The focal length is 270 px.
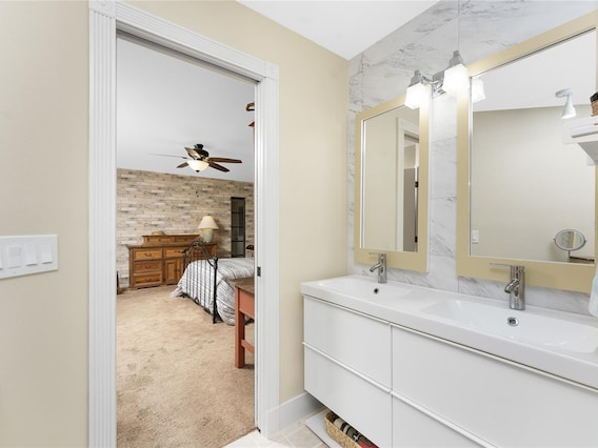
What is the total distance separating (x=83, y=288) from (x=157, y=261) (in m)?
5.22

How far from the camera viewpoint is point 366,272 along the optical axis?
2043 millimetres

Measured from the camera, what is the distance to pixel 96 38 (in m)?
1.11

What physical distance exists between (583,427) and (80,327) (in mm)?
1735

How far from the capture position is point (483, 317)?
4.34 feet

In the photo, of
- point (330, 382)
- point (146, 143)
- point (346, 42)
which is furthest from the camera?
point (146, 143)

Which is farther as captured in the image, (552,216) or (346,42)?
(346,42)

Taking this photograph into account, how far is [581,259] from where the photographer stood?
117cm

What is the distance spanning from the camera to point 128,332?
3319mm

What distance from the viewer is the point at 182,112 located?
3339mm

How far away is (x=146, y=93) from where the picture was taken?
2.88 metres

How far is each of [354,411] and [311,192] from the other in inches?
53.6

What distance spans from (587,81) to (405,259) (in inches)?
45.8

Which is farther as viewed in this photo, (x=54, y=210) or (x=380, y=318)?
(x=380, y=318)

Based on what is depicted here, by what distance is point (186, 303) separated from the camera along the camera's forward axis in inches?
183

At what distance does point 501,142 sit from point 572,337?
3.06 ft

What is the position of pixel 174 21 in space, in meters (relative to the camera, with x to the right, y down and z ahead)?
(-0.64, -1.03, 1.34)

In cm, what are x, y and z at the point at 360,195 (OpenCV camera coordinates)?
(47, -22, 208)

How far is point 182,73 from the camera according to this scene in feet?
8.19

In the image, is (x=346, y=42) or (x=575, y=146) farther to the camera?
(x=346, y=42)

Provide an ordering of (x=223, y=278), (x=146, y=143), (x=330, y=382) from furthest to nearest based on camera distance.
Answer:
(x=146, y=143)
(x=223, y=278)
(x=330, y=382)

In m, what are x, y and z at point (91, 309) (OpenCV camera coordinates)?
(-0.87, 0.36, 1.10)

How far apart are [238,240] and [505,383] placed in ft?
22.5
